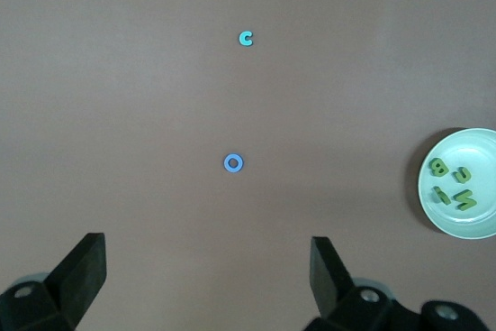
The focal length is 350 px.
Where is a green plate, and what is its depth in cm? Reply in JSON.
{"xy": [471, 167], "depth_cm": 62.8}
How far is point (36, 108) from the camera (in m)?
0.63
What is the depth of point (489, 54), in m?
0.62
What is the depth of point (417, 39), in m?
0.62
